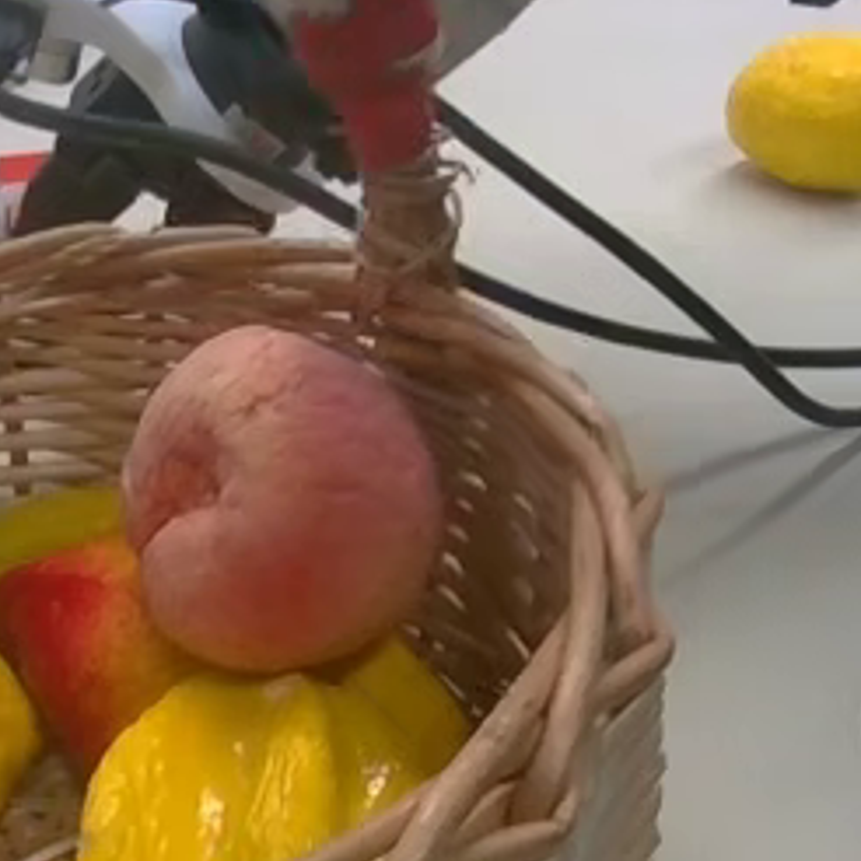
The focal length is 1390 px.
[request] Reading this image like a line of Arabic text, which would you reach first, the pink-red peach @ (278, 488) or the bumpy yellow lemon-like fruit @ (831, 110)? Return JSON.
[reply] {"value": "the bumpy yellow lemon-like fruit"}
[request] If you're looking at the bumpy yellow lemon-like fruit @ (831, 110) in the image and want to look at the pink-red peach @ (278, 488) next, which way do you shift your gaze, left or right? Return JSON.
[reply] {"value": "left"}
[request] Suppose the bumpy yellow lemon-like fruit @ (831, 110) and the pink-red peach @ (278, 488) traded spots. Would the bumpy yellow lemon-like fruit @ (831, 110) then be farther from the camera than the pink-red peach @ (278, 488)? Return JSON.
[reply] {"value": "no"}
